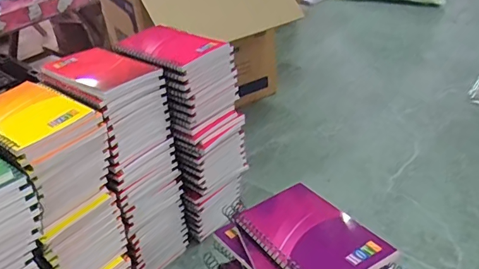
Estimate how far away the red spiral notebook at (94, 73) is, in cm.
50.7
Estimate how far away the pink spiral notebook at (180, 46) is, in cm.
54.7
